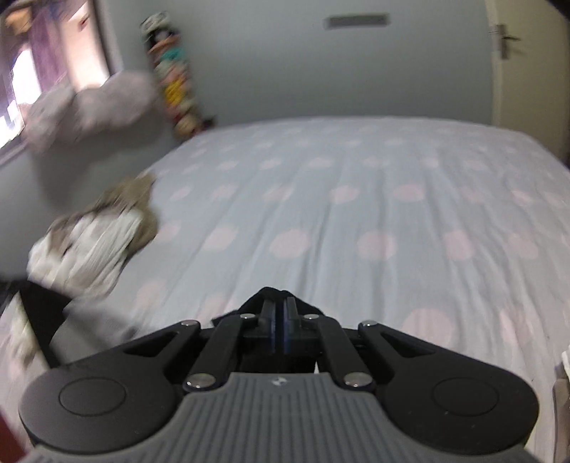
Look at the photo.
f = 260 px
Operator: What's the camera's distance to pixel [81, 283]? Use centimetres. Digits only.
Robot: 42.4
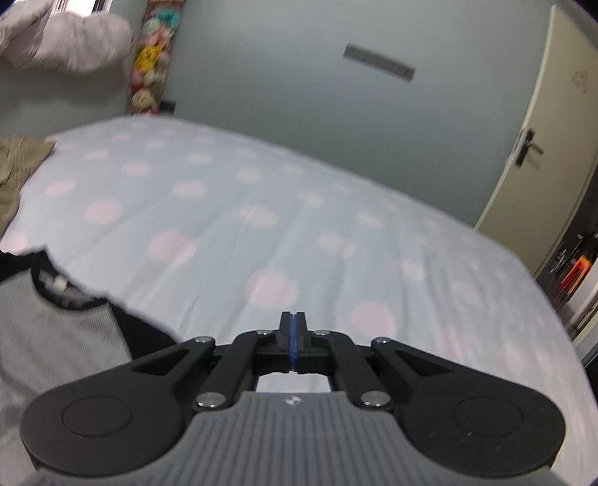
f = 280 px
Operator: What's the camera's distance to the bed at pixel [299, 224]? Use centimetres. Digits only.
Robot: 49.3
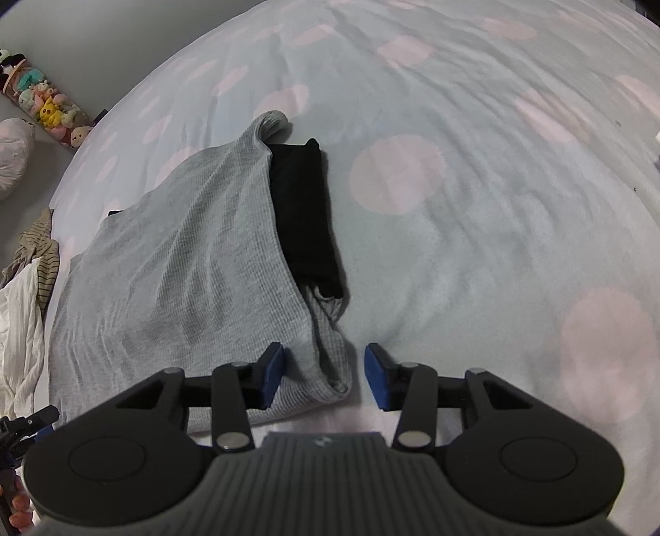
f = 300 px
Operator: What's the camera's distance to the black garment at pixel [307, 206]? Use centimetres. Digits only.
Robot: 19.1
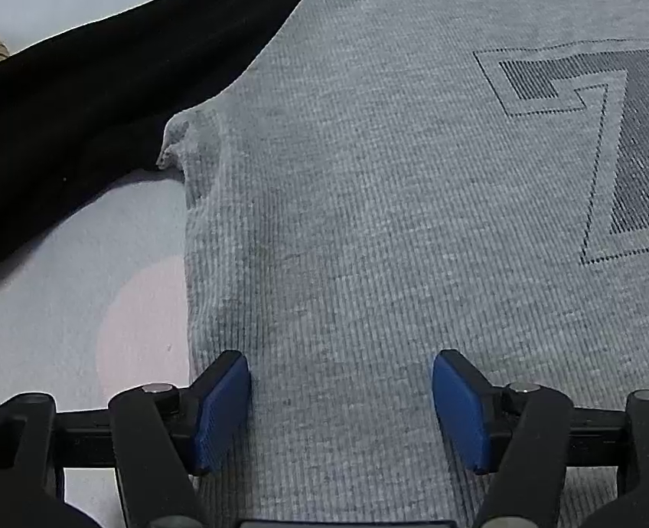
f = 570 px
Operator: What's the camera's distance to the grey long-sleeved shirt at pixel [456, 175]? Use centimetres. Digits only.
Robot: 19.7
